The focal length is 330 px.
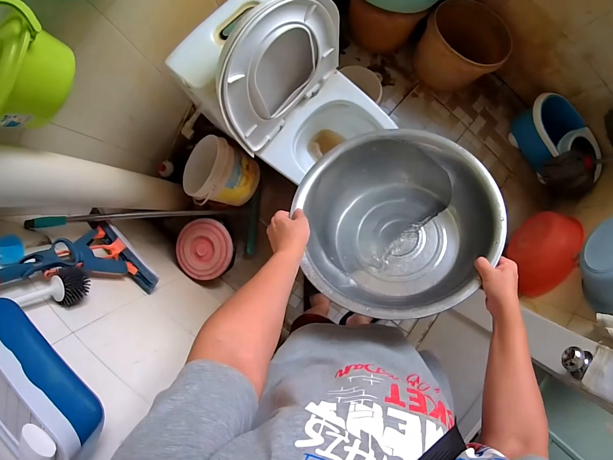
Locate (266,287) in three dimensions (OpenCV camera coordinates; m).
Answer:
(-0.056, 0.078, 0.449)

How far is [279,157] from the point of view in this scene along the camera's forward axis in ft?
3.12

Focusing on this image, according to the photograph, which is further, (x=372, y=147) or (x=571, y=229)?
(x=571, y=229)

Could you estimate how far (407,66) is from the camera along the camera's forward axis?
131.6 centimetres

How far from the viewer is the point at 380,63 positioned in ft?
4.28

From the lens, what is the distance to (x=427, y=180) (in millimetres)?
695

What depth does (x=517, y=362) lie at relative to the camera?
0.37 m

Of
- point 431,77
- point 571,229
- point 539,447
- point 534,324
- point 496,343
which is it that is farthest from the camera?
point 431,77

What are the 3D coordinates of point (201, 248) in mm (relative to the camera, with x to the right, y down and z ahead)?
(-367, 55, 1098)

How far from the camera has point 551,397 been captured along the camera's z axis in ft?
1.54

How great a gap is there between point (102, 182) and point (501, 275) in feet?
3.39

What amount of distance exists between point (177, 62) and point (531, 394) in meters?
0.90

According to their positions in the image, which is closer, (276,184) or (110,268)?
(110,268)

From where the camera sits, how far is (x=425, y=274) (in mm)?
650

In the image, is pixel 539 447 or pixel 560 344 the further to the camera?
pixel 560 344

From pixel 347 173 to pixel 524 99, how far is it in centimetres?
121.2

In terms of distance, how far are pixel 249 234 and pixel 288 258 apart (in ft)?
2.55

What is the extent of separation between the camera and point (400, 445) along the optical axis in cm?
24.3

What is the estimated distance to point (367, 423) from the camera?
0.874 ft

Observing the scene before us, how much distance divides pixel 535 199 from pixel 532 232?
0.43 m

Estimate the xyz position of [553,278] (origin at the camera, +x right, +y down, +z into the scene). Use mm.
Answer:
(903, 162, 942)

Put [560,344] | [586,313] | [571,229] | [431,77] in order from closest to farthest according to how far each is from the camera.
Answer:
[560,344], [586,313], [571,229], [431,77]

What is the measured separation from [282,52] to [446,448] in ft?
2.76
